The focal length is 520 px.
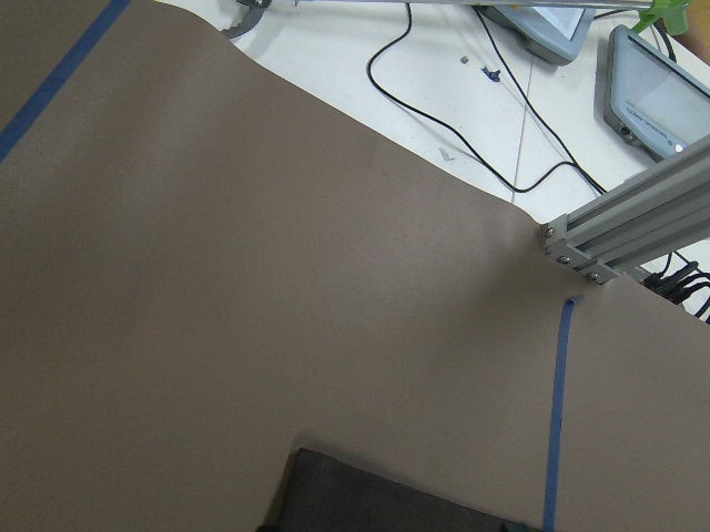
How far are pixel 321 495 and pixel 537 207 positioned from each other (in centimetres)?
45.5

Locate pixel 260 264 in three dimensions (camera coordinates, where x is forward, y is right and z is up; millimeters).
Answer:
(322, -60, 3)

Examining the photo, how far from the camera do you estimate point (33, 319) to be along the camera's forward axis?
0.26 meters

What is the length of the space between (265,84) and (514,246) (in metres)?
0.23

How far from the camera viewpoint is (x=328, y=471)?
0.29m

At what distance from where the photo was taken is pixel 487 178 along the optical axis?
0.60 meters

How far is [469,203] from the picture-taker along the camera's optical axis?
16.51 inches

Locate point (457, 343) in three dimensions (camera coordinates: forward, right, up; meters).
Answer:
(0.365, 0.072, -0.053)

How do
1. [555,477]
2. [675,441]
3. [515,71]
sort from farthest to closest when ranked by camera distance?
[515,71] → [675,441] → [555,477]

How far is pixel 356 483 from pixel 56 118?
0.27 meters

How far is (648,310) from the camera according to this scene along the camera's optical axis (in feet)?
1.54

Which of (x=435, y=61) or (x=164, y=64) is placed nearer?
(x=164, y=64)

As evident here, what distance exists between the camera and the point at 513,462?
0.35 meters

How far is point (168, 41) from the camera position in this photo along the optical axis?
35.0cm

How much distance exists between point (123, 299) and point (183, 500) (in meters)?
0.11

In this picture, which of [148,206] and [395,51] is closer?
[148,206]

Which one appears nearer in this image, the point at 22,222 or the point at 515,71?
the point at 22,222

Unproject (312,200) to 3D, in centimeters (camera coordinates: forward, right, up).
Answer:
(35.6, -3.0, 4.8)

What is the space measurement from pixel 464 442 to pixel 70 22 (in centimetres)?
36.9

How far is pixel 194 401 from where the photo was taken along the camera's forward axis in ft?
0.91

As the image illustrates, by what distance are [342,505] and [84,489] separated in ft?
0.43

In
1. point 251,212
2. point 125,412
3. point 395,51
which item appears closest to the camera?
point 125,412

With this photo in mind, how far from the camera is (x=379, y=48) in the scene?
0.60m
